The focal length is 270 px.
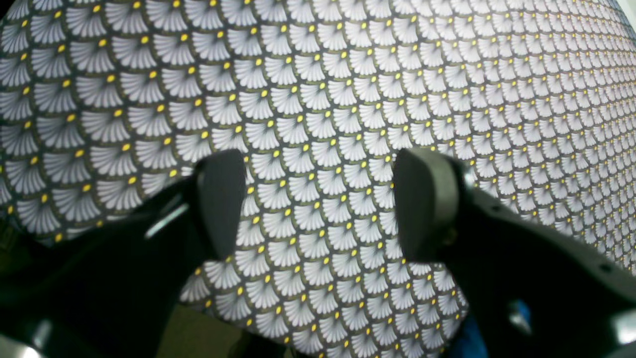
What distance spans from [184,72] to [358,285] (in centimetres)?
24.7

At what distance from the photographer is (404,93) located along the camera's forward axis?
0.935 ft

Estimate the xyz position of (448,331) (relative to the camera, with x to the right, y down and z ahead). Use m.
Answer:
(0.141, 0.167, 0.297)

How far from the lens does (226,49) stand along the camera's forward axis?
9.02 inches

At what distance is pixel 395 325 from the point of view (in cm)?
27.8

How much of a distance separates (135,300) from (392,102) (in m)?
0.271

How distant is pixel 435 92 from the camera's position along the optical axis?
11.64 inches

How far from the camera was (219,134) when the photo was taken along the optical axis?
0.228 meters

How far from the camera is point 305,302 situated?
0.250 metres

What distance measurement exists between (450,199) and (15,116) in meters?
0.279

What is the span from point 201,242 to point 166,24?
214 mm

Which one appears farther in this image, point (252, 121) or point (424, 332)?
point (424, 332)

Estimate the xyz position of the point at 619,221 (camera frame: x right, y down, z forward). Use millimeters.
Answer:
(447, 59, 396)

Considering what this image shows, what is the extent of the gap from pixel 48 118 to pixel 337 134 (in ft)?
0.733

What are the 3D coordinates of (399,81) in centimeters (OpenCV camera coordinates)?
(8.2, -10.5, 28.3)

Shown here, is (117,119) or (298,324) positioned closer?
(117,119)

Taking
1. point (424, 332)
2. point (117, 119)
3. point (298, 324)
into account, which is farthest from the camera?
point (424, 332)

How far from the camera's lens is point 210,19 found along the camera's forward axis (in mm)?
226

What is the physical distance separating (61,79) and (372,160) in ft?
0.851

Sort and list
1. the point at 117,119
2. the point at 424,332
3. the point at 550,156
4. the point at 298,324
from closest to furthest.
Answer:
1. the point at 117,119
2. the point at 298,324
3. the point at 424,332
4. the point at 550,156

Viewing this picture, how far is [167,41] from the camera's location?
216 millimetres

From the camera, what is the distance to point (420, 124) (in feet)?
0.952
